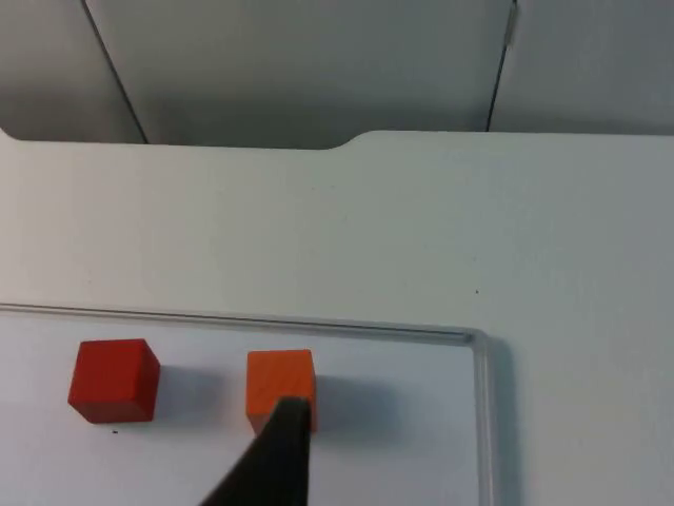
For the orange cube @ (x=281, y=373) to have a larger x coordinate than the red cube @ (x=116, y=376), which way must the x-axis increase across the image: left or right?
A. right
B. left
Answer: A
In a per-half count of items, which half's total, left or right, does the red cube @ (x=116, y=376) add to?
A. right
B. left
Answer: B
